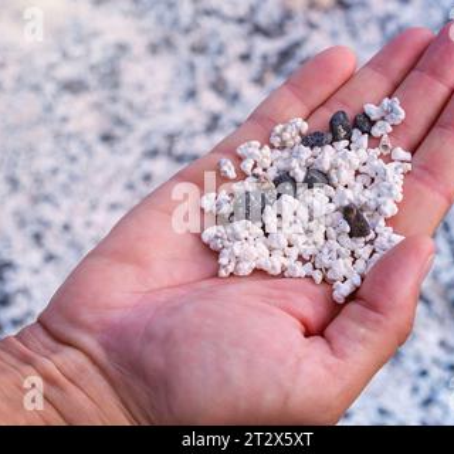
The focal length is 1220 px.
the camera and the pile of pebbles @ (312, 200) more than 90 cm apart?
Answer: No
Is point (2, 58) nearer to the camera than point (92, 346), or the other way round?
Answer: point (92, 346)
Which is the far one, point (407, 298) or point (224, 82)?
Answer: point (224, 82)
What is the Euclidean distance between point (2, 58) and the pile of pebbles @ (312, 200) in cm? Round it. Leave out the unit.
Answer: 17
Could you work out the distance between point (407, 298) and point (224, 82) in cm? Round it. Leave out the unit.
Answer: 18
